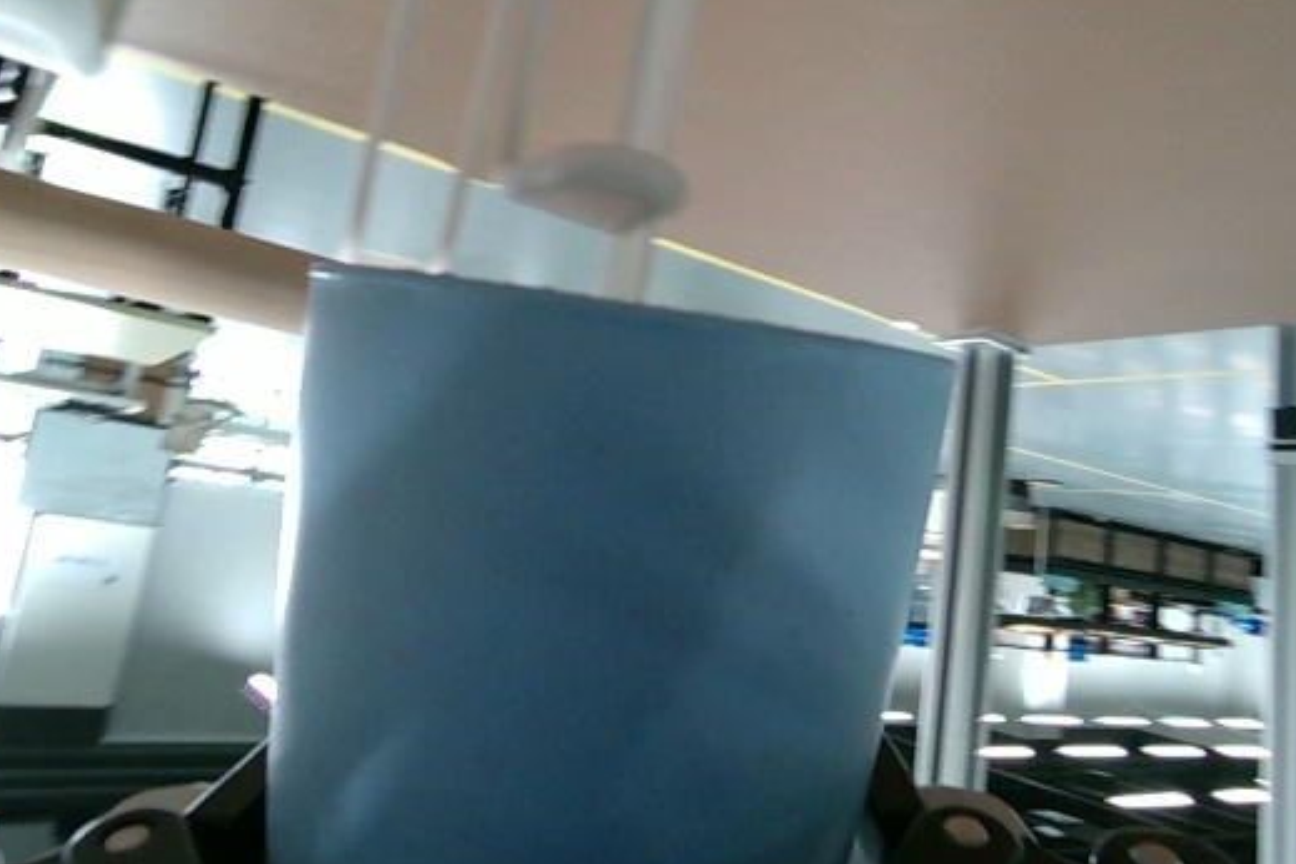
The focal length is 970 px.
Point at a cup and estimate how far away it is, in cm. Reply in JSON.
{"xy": [598, 605], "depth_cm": 8.8}
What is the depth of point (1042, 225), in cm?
52.2
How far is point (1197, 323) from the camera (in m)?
0.653
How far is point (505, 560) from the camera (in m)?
0.087
